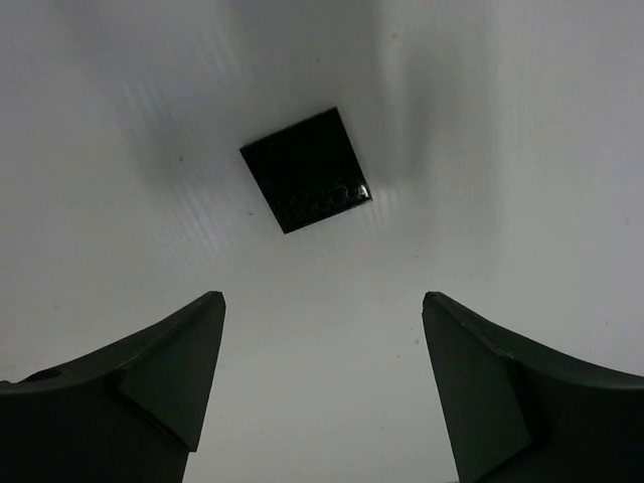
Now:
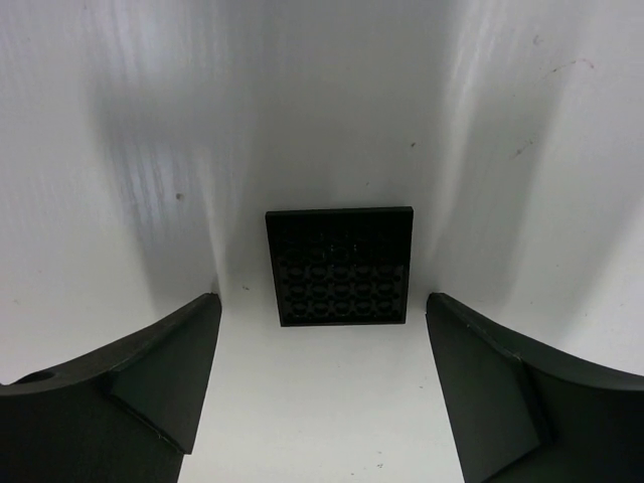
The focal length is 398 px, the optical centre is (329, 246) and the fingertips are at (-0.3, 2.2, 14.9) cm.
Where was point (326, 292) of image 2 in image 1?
[307, 197]
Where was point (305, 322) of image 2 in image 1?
[300, 225]
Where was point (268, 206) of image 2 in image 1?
[240, 144]
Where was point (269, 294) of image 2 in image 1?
[266, 212]
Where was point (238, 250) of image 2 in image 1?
[233, 185]
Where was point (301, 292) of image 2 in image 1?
[289, 203]
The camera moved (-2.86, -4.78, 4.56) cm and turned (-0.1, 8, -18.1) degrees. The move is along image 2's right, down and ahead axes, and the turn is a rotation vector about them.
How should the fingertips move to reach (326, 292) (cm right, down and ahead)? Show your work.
Match in image 1: (307, 197)
Lens distortion: small
Corrected for the turn = (307, 197) rotated by (0.1, -8, 18.1) degrees = (268, 182)
Shift in y = 182 - 292 = -110 px
Pixels from centre = 182 - 246 = -64 px
Depth = (focal length × move down - pixels from centre × move ahead) / shift = (398 × (-4.78) - (-64) × 4.56) / (-110) = (-1902.44 - (-291.84)) / (-110) = -1610.6 / (-110) = 14.6 cm
Right of the camera = (x - centre x) × depth / focal length = (326 - 329) × 14.6 / 398 = -0.1 cm
Down from the camera = (y - centre y) × depth / focal length = (292 - 246) × 14.6 / 398 = 1.7 cm
From the fingertips = (right, down, depth) - fingertips = (-0.1, 1.7, 14.6) - (-0.3, 2.2, 14.9) = (0.2, -0.5, -0.3) cm
Between the fingers? yes
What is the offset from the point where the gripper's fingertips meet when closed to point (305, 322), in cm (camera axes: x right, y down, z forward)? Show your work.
Match in image 1: (300, 225)
Lens distortion: small
Corrected for the turn = (300, 225) rotated by (0.1, -8, 18.1) degrees = (252, 207)
Shift in y = 207 - 322 = -115 px
Pixels from centre = 207 - 246 = -39 px
Depth = (focal length × move down - pixels from centre × move ahead) / shift = (398 × (-4.78) - (-39) × 4.56) / (-115) = (-1902.44 - (-177.84)) / (-115) = -1724.6 / (-115) = 15.0 cm
Right of the camera = (x - centre x) × depth / focal length = (305 - 329) × 15.0 / 398 = -0.9 cm
Down from the camera = (y - centre y) × depth / focal length = (322 - 246) × 15.0 / 398 = 2.9 cm
From the fingertips = (right, down, depth) - fingertips = (-0.9, 2.9, 15.0) - (-0.3, 2.2, 14.9) = (-0.6, 0.7, 0.1) cm
Between the fingers? yes
